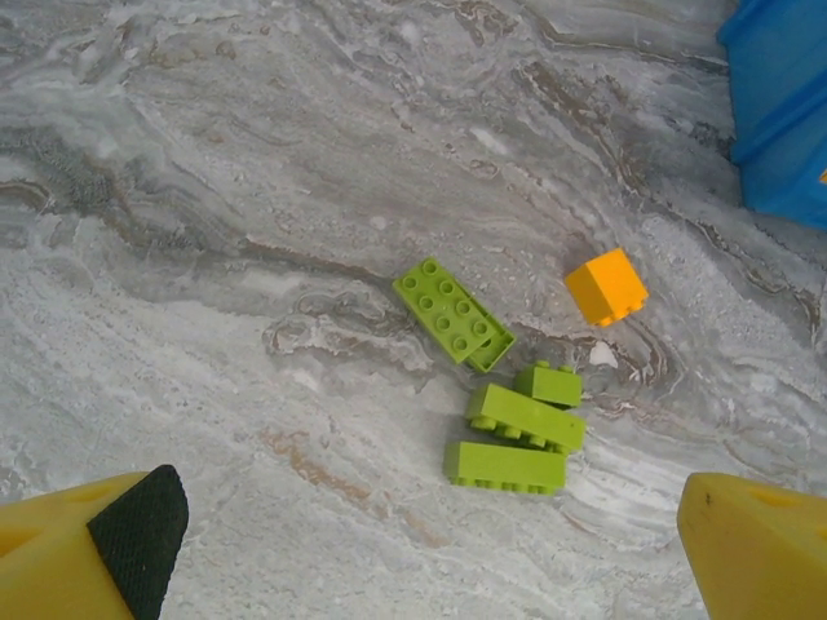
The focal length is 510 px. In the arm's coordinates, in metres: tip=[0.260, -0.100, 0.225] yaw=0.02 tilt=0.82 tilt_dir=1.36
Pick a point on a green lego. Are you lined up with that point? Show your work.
Green lego: at (504, 468)
Spot straight below the gripper: (338, 496)
Gap right in the picture ≈ 0.088 m
Gap up in the picture ≈ 0.015 m
Picture right, in the arm's axes = (cos(yaw), sin(yaw)) = (cos(0.02), sin(0.02)) = (1.000, 0.020)
Picture up, in the arm's axes = (-sin(yaw), cos(yaw)) = (-0.020, 1.000)
Move = gap right · picture right + gap up · picture up = 0.088 · (1.000, 0.020) + 0.015 · (-0.020, 1.000) = (0.088, 0.017) m
New position = tip + move = (0.260, -0.100) + (0.088, 0.017) = (0.348, -0.083) m
Length of the move = √(0.088² + 0.017²) = 0.090 m
Lined up (within 0.02 m)? 0.090 ≥ 0.02, so no
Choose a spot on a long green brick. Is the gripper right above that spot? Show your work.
Long green brick: at (514, 416)
Spot straight below the gripper: (338, 496)
Gap right in the picture ≈ 0.096 m
Gap up in the picture ≈ 0.044 m
Picture right, in the arm's axes = (cos(yaw), sin(yaw)) = (cos(0.02), sin(0.02)) = (1.000, 0.020)
Picture up, in the arm's axes = (-sin(yaw), cos(yaw)) = (-0.020, 1.000)
Move = gap right · picture right + gap up · picture up = 0.096 · (1.000, 0.020) + 0.044 · (-0.020, 1.000) = (0.095, 0.046) m
New position = tip + move = (0.260, -0.100) + (0.095, 0.046) = (0.355, -0.054) m
Length of the move = √(0.095² + 0.046²) = 0.106 m
Lined up (within 0.02 m)? 0.106 ≥ 0.02, so no
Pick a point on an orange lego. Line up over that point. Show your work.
Orange lego: at (607, 289)
Spot straight below the gripper: (338, 496)
Gap right in the picture ≈ 0.165 m
Gap up in the picture ≈ 0.128 m
Picture right, in the arm's axes = (cos(yaw), sin(yaw)) = (cos(0.02), sin(0.02)) = (1.000, 0.020)
Picture up, in the arm's axes = (-sin(yaw), cos(yaw)) = (-0.020, 1.000)
Move = gap right · picture right + gap up · picture up = 0.165 · (1.000, 0.020) + 0.128 · (-0.020, 1.000) = (0.162, 0.131) m
New position = tip + move = (0.260, -0.100) + (0.162, 0.131) = (0.422, 0.031) m
Length of the move = √(0.162² + 0.131²) = 0.208 m
Lined up to begin with (within 0.02 m)? 0.208 ≥ 0.02, so no
